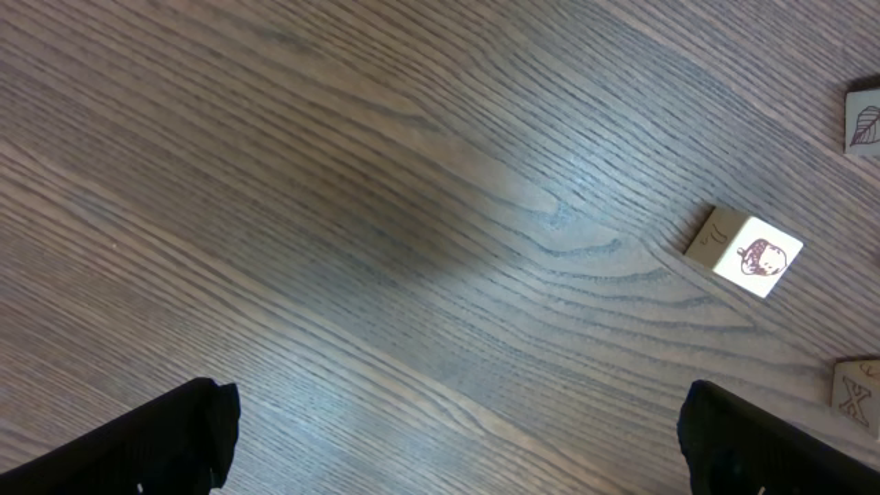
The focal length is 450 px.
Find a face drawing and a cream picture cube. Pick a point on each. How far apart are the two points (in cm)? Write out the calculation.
Face drawing: pixel (765, 260), depth ≈ 20.6 cm
Cream picture cube: pixel (857, 373), depth ≈ 24.0 cm
Gap across the image ≈ 9.7 cm
Depth gap = 24.0 − 20.6 = 3.4 cm
Straight-line distance = √(gap across the image² + depth gap²) = √(9.7² + 3.4²) = 10.3 cm
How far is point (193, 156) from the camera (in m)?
0.229
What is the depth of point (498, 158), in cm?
22.7
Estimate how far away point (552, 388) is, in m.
0.258
